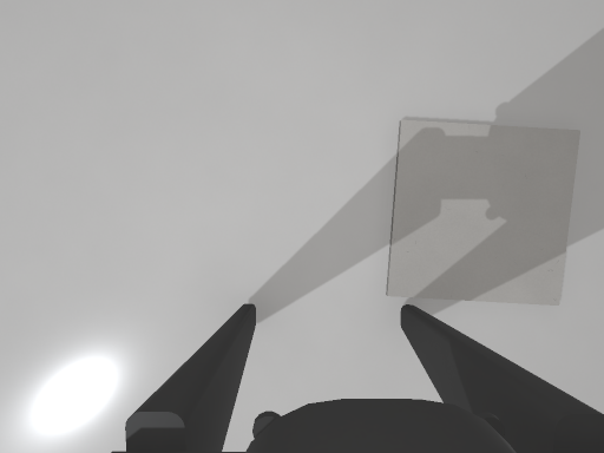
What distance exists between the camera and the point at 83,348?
0.487 feet

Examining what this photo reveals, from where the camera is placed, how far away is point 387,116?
140mm

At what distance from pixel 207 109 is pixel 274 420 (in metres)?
0.126

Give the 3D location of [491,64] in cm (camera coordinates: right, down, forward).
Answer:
(8.0, -6.9, 13.9)

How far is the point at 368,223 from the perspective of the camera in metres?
0.144

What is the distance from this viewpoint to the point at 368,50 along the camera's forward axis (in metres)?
0.138

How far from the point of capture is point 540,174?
0.140 metres

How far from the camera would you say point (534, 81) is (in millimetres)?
139

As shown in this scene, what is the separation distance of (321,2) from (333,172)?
0.070 m

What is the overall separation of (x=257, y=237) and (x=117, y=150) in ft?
0.233

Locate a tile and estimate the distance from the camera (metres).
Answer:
(481, 211), 0.141 metres

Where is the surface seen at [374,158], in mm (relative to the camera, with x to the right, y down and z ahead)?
(31, -29, 142)

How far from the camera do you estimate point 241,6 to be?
137 mm

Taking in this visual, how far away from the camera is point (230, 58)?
138 mm
